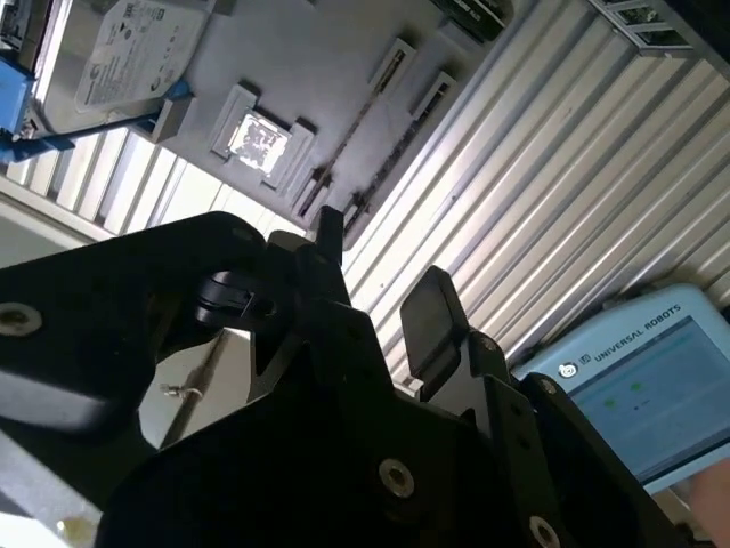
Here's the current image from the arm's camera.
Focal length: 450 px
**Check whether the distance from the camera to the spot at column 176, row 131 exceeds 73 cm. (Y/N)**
N

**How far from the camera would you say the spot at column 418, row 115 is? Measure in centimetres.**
roughly 30.9 cm

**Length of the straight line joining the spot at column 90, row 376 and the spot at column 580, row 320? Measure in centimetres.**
roughly 42.6 cm

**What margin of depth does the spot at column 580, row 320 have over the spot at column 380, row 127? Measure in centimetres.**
roughly 8.4 cm

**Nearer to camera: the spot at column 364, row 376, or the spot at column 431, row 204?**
the spot at column 364, row 376

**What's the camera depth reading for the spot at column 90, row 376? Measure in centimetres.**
roughly 6.2 cm

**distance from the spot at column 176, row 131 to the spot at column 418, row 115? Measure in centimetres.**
roughly 17.7 cm

